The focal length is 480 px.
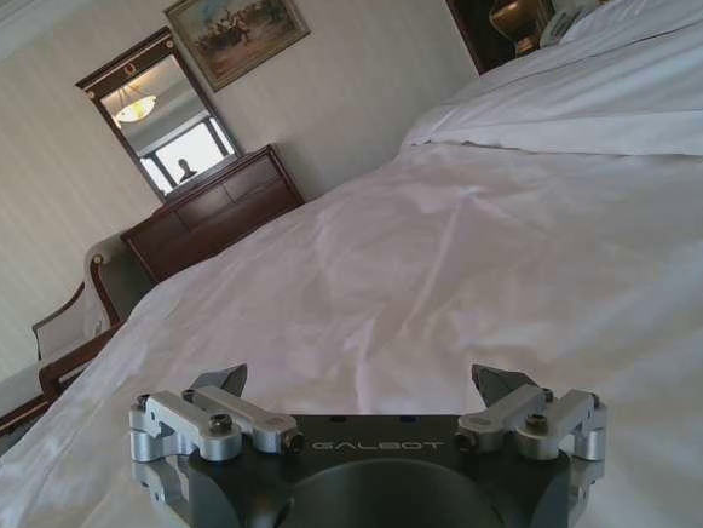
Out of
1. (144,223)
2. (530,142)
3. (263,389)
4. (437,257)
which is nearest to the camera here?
(263,389)

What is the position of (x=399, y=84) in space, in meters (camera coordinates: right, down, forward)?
(0.349, -1.303, 3.448)

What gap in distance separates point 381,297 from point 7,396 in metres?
3.484

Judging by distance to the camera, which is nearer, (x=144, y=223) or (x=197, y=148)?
(x=144, y=223)

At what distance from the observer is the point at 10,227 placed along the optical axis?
3415 mm

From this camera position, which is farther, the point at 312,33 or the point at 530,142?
the point at 312,33

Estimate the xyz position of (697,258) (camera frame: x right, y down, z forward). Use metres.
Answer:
(0.232, -0.004, 0.322)

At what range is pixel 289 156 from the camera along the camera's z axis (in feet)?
11.489

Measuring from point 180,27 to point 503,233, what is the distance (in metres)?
3.371

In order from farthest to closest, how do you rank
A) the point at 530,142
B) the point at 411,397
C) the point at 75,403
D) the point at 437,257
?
the point at 75,403 → the point at 530,142 → the point at 437,257 → the point at 411,397

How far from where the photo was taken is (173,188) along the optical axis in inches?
134.80

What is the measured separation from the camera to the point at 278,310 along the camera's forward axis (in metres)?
0.694

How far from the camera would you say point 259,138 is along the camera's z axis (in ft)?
11.316

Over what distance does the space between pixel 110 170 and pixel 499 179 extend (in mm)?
3374

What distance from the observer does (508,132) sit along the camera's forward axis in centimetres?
81.6

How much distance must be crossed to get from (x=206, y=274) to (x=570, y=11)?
5.784ft

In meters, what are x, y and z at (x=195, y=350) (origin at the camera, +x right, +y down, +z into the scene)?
(-0.243, 0.135, 0.731)

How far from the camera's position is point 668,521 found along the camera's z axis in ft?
0.644

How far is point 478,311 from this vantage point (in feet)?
1.307

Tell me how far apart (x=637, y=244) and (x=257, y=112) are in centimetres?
333.6

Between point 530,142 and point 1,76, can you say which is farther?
point 1,76

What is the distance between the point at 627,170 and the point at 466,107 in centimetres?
62.9

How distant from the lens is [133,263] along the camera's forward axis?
3325mm
